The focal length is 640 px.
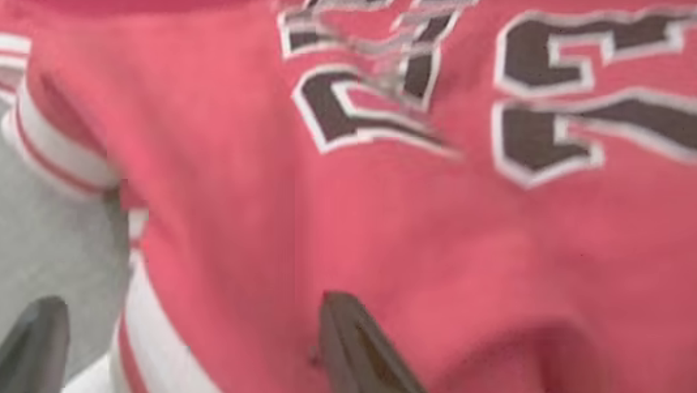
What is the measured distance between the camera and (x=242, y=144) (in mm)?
142

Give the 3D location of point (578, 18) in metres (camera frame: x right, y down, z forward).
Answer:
(0.069, -0.055, 0.218)

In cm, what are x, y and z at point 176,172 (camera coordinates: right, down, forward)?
(-3.5, -0.5, 12.7)

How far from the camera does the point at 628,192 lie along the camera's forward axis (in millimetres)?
164

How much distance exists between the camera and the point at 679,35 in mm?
208

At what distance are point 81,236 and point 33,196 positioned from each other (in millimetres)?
30

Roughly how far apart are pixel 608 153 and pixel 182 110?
10.4cm

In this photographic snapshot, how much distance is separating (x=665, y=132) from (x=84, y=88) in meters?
0.14

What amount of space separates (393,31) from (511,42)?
0.04m

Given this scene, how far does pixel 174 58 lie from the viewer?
0.17 metres

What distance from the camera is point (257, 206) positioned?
128 mm

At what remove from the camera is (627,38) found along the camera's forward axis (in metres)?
0.21

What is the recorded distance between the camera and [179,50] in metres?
0.17

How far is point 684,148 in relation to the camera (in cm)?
17.3

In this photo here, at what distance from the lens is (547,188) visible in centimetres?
16.7

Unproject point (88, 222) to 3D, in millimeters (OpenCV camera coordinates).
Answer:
(-79, 8, 183)
